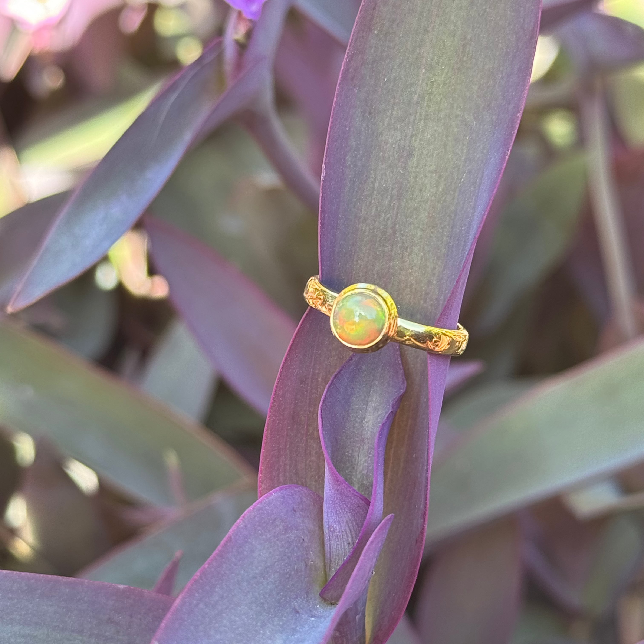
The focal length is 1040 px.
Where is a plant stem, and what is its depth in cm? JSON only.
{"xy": [608, 212], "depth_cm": 21.0}
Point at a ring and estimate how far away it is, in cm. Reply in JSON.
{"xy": [377, 320], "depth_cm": 12.3}
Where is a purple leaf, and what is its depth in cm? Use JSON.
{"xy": [133, 173], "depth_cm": 14.4}
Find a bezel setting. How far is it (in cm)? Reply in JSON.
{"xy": [385, 307], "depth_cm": 12.5}
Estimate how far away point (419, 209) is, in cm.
12.9
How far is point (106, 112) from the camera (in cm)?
26.1
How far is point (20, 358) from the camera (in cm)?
18.9
